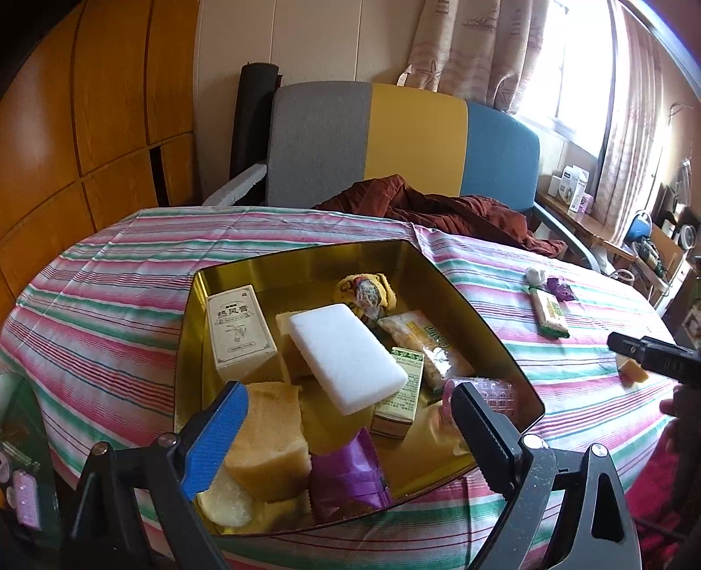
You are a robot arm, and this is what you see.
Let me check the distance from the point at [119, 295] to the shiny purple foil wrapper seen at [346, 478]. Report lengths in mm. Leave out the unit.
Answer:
413
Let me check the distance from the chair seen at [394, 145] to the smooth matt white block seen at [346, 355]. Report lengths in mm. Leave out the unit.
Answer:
915
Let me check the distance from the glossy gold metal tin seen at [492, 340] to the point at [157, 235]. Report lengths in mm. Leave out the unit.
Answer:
603
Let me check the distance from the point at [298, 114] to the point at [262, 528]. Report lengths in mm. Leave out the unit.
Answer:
1112
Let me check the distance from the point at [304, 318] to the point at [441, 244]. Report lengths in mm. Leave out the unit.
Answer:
348
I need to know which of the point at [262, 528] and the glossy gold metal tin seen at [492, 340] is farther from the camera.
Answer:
glossy gold metal tin seen at [492, 340]
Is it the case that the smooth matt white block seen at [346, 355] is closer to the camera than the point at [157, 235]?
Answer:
yes
